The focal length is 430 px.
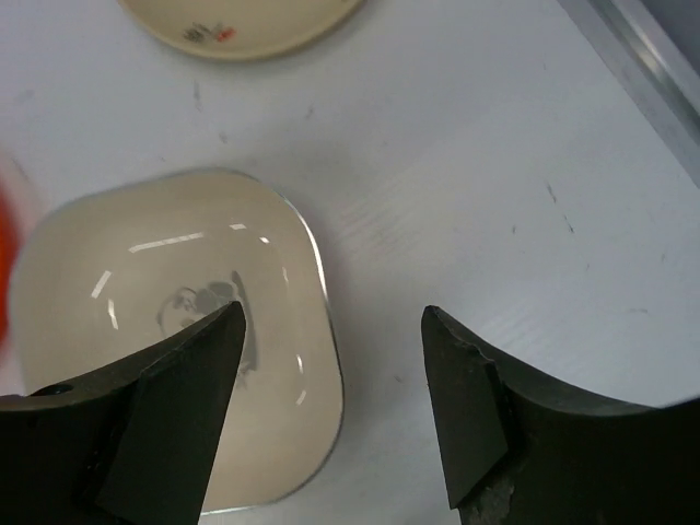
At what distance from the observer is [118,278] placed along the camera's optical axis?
0.23 m

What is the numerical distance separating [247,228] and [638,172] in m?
0.19

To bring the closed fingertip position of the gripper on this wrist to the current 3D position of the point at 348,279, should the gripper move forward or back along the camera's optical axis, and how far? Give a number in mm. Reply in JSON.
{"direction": "forward", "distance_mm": 61}

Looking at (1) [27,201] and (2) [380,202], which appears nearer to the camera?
(2) [380,202]

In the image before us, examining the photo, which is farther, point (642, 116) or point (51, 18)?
point (51, 18)

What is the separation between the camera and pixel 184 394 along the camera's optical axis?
0.10 metres

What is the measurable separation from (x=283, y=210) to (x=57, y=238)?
12.7 centimetres

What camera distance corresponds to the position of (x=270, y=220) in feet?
0.69

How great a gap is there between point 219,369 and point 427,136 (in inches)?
5.75

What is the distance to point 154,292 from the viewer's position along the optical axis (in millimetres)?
222

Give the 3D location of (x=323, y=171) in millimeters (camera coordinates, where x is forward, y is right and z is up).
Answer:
(213, -13, 49)

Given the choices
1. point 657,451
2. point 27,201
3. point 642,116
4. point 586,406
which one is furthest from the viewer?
point 27,201

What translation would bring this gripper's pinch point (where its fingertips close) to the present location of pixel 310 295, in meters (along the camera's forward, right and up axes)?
(0.063, -0.014, 0.003)

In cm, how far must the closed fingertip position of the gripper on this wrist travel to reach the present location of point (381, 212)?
7.7

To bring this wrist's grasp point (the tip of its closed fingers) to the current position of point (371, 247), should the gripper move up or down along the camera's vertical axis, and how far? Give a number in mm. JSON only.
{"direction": "up", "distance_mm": 27}

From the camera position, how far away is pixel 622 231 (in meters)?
0.20

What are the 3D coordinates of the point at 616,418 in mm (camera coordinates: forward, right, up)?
(45, 28, -16)

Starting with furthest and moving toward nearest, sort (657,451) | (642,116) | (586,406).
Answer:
1. (642,116)
2. (586,406)
3. (657,451)

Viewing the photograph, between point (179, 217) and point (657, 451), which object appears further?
point (179, 217)

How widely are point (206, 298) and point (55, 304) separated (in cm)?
8.1

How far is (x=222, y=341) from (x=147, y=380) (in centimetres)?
4.3

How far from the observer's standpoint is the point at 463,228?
20.4 cm

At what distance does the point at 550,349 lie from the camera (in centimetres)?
19.9

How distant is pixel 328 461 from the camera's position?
211mm

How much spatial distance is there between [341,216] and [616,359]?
5.69 inches

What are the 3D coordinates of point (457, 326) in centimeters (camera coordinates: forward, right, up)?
(12.4, 3.1, -1.7)

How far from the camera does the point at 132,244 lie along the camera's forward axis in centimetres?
22.4
